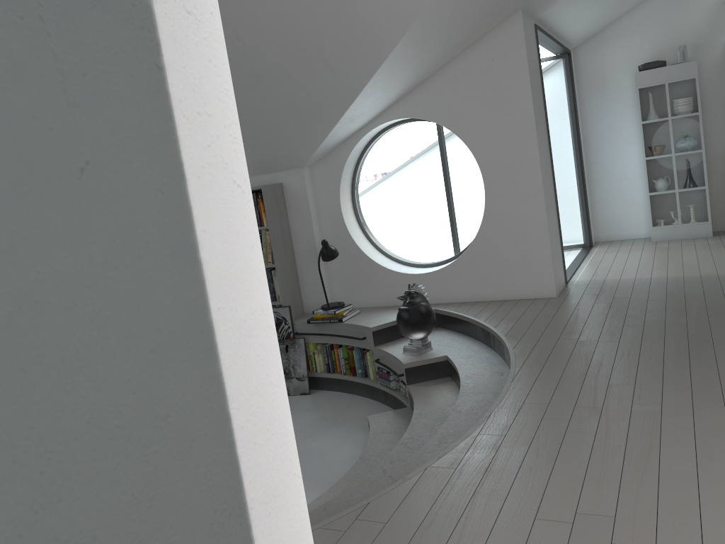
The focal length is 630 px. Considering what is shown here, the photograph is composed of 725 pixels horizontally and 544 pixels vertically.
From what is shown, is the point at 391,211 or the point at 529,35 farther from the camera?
the point at 391,211

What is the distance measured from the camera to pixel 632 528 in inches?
82.0

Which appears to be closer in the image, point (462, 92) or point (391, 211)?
point (462, 92)

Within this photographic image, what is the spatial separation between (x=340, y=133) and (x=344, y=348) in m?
1.99

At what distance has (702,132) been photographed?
706 centimetres

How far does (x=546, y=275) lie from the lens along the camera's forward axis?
18.0 feet

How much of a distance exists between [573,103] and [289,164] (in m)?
3.64

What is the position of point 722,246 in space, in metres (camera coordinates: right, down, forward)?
(3.75, -0.07, 6.53)

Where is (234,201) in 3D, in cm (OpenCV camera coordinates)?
(-21, -9, 105)

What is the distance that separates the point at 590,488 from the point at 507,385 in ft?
3.93

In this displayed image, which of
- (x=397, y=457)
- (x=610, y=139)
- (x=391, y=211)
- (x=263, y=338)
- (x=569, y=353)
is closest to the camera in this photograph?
(x=263, y=338)

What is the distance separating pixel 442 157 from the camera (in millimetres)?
23420

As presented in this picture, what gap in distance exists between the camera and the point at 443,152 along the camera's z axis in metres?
23.4

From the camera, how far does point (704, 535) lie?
6.53ft

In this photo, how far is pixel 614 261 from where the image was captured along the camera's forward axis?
665cm

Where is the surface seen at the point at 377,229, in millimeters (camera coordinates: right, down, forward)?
(618, -1022, 26723)

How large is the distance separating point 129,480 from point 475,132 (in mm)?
5077

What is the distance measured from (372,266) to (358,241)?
11.9 inches

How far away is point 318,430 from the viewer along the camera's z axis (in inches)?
203

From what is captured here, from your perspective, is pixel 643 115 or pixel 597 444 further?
pixel 643 115

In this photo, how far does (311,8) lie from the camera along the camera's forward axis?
13.8ft

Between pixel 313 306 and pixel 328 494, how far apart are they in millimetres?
2896

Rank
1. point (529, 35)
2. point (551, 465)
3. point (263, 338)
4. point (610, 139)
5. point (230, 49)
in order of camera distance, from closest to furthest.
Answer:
point (263, 338) < point (551, 465) < point (230, 49) < point (529, 35) < point (610, 139)
